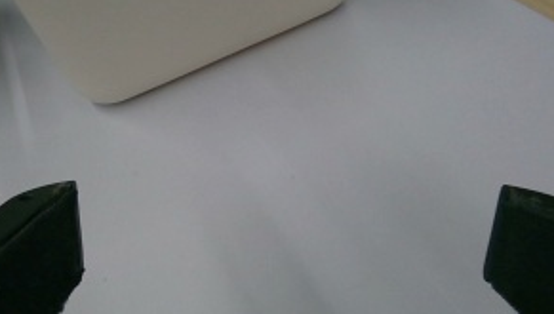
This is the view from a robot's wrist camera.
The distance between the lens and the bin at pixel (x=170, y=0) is 10.3 inches.
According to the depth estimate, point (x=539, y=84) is 11.7 inches from the camera.
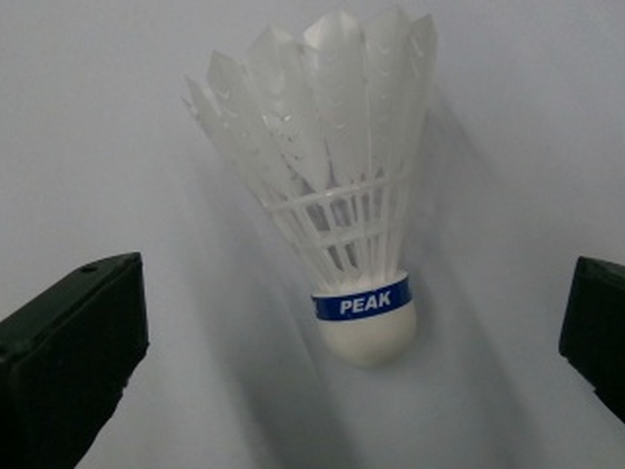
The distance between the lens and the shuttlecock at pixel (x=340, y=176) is 3.6 inches.
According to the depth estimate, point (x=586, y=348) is 3.2 inches from the camera.
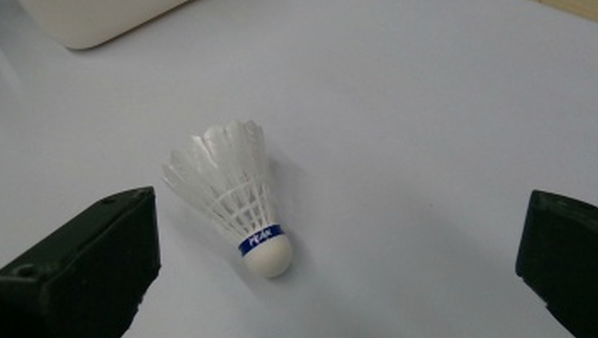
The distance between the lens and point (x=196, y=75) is 12.1 inches.
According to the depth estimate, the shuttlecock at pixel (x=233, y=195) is 7.4 inches from the camera.
